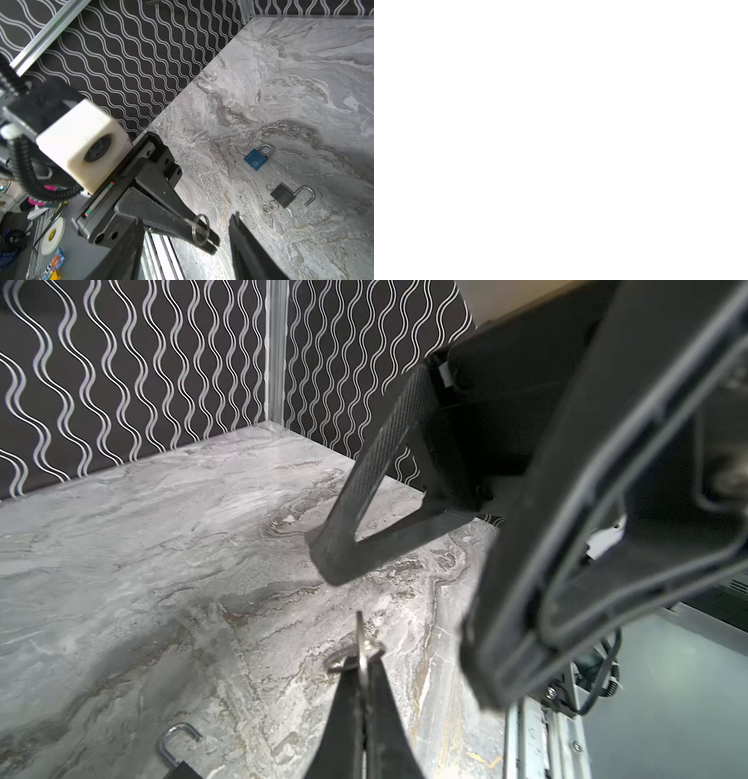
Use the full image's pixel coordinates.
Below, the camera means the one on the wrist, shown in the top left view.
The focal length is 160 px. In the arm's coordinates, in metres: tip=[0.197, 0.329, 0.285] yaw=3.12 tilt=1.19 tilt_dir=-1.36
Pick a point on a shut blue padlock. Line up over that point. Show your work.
Shut blue padlock: at (257, 157)
Going straight down, the gripper lands at: (203, 232)
Offset right in the image ~ 0.044 m
Offset up in the image ~ 0.159 m
Image right, in the arm's axes = (cos(yaw), sin(yaw)) = (cos(3.12), sin(3.12)) = (-1.000, 0.022)
Image up, in the arm's axes = (-sin(yaw), cos(yaw)) = (-0.022, -1.000)
Move = offset right * image right + offset up * image up = 0.044 * (-1.000, 0.022) + 0.159 * (-0.022, -1.000) = (-0.047, -0.158) m
Goal = tip + move = (0.197, 0.329) + (-0.047, -0.158) = (0.150, 0.171) m
Distance to move = sqrt((-0.047)**2 + (-0.158)**2) = 0.165 m
Already lined up (within 0.02 m)? 0.165 >= 0.02, so no
